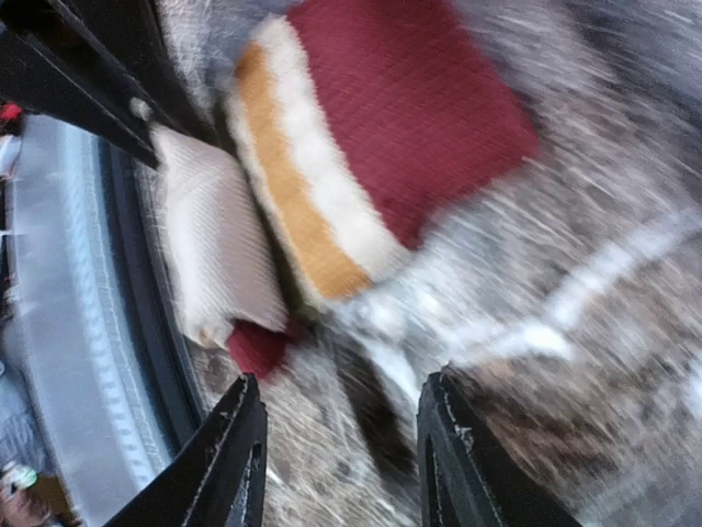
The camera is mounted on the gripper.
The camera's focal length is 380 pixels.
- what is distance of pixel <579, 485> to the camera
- 0.069 m
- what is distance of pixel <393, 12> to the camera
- 0.074 m
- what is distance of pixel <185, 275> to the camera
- 0.098 m
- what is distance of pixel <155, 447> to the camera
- 0.176 m
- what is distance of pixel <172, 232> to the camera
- 0.104 m
